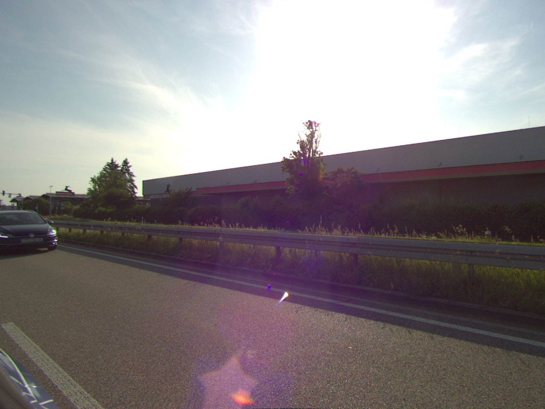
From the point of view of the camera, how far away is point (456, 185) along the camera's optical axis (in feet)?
113

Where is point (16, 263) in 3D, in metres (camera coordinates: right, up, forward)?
(-7.18, -1.61, 9.92)

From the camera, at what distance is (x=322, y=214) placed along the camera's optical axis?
1334 inches

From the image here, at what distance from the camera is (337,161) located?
145 feet

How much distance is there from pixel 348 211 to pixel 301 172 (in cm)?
791

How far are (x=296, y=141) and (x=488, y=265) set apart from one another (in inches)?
1224

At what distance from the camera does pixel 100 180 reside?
7761 centimetres

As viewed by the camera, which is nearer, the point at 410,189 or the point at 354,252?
the point at 354,252

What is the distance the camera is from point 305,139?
35996mm

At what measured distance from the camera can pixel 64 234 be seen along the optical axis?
672 inches

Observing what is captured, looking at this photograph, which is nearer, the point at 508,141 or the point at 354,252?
the point at 354,252

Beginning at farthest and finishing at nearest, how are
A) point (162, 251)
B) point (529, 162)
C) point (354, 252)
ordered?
point (529, 162), point (162, 251), point (354, 252)

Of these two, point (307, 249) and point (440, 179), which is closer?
point (307, 249)

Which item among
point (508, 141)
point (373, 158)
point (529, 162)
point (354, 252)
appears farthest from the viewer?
point (373, 158)

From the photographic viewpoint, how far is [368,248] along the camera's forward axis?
6.00 metres

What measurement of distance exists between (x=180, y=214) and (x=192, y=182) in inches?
634

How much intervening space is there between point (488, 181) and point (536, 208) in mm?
11213

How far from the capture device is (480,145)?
32753 millimetres

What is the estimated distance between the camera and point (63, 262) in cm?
988

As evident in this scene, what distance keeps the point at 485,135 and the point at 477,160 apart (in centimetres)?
244

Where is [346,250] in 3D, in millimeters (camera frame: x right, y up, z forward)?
(1384, -839, 6317)

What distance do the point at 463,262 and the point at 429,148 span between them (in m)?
35.1

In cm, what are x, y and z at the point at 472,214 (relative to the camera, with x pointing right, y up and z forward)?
(1493, -73, 2471)
